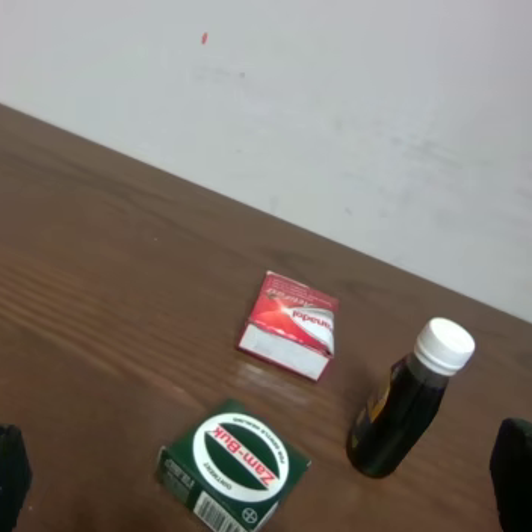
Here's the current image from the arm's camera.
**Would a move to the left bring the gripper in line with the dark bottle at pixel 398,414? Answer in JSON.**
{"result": false}

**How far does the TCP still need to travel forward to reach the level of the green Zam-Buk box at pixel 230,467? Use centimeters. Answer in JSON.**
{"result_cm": 11.6}

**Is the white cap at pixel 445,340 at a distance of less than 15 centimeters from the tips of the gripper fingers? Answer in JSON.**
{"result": false}

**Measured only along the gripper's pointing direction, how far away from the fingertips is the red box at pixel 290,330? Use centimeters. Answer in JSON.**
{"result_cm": 24.3}

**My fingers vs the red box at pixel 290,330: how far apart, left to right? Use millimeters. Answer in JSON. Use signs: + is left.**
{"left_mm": -31}

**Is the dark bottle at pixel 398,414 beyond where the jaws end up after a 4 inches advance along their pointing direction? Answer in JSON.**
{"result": true}

